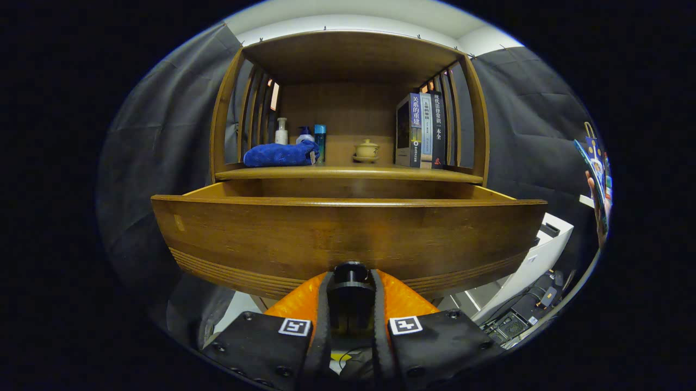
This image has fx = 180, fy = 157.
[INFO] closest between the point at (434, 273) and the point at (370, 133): the point at (434, 273)
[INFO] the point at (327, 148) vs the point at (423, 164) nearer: the point at (423, 164)
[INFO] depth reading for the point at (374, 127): 67.2 centimeters
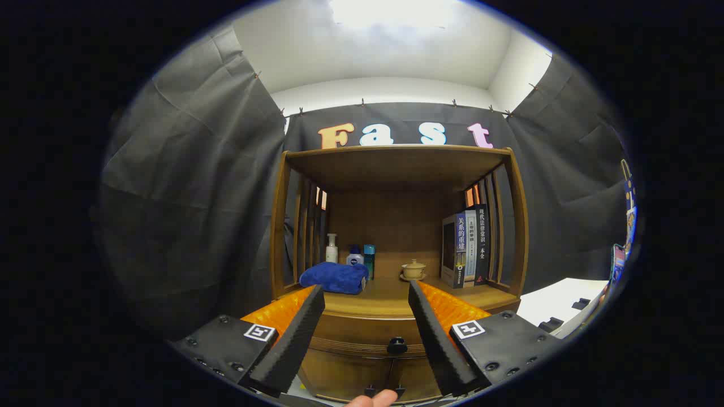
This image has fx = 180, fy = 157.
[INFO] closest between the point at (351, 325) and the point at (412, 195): the point at (351, 325)
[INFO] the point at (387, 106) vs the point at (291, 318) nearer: the point at (291, 318)
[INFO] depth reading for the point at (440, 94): 120.7 centimeters
